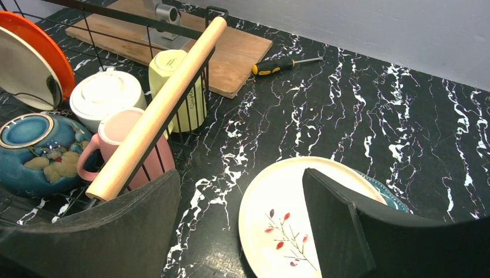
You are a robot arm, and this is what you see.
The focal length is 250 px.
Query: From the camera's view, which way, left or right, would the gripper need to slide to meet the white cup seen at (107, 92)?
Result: Left.
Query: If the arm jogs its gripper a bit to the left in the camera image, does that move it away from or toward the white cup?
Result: Toward.
